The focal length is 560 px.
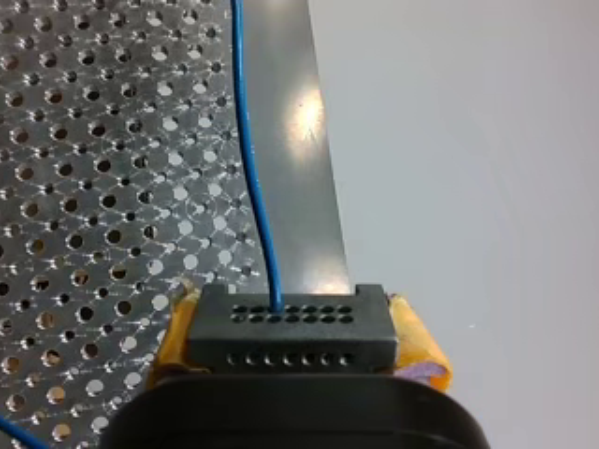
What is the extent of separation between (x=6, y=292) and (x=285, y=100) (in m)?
0.189

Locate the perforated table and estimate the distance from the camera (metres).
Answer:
[25, 188], 0.300 metres

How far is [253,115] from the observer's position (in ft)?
1.097

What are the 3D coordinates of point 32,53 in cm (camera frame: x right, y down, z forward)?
(-14.5, -9.3, 30.6)

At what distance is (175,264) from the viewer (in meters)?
0.315

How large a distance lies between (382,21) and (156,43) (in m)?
0.373

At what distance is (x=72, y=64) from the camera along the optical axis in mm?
311

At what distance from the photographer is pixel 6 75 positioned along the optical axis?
0.302 m

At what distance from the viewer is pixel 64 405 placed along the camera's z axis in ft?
0.969

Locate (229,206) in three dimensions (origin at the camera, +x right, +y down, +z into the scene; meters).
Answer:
(-0.041, -0.010, 0.326)

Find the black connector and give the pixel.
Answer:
(291,324)

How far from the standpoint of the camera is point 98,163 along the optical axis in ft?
1.027

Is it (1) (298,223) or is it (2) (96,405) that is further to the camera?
(1) (298,223)

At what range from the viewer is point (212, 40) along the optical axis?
0.331 meters

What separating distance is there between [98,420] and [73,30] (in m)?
0.214

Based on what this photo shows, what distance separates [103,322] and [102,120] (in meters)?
0.112

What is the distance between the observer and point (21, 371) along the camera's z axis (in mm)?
292

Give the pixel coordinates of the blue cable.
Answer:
(253, 176)

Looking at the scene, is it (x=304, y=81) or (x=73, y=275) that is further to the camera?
(x=304, y=81)
